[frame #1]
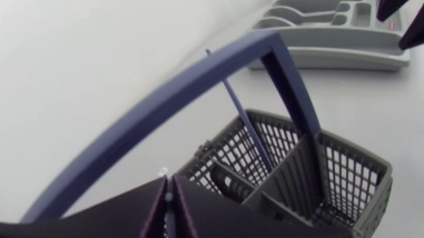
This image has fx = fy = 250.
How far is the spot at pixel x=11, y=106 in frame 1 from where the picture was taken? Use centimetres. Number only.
44.0
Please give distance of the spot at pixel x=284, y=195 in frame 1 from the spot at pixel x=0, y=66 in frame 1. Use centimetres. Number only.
60.0
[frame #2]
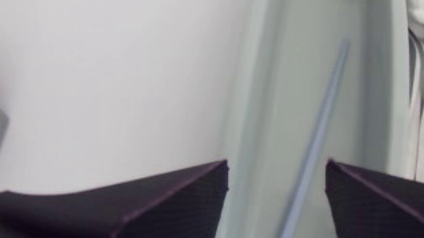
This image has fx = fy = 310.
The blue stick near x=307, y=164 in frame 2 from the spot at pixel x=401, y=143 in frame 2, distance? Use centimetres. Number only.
6.5
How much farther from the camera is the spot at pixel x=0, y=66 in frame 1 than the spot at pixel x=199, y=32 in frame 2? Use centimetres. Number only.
17.7
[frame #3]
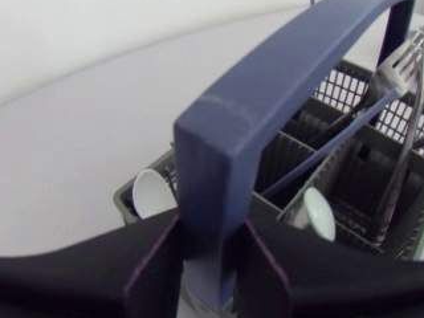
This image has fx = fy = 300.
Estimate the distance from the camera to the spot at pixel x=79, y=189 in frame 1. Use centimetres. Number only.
9.2
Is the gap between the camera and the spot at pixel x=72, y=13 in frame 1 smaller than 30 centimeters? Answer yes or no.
no
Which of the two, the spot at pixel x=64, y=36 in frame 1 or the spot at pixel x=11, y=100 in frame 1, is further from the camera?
spot at pixel x=64, y=36 in frame 1
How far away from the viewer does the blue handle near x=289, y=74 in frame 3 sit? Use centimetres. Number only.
6.5
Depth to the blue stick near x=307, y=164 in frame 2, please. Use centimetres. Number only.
18.5
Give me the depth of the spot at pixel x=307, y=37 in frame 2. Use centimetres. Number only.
20.9
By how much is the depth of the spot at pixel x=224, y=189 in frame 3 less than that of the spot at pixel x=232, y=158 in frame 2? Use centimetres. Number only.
8.3
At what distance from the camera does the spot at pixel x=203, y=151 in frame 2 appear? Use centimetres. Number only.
20.4
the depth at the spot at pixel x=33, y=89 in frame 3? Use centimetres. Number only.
44.9
